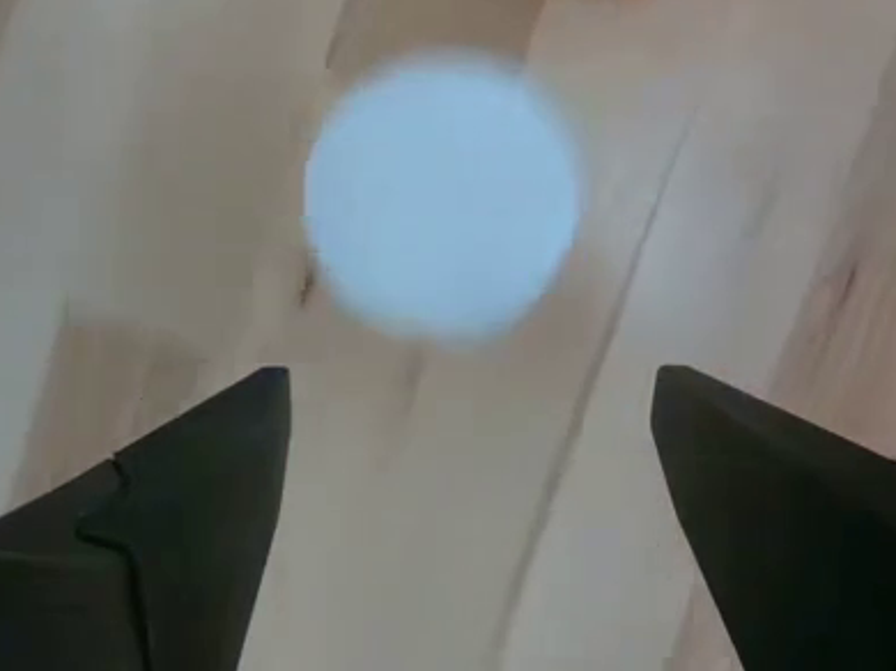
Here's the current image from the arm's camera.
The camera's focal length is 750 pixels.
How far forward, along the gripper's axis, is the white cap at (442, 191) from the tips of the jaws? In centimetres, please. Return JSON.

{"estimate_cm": 1.9}

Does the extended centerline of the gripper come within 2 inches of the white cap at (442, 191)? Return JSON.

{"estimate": true}

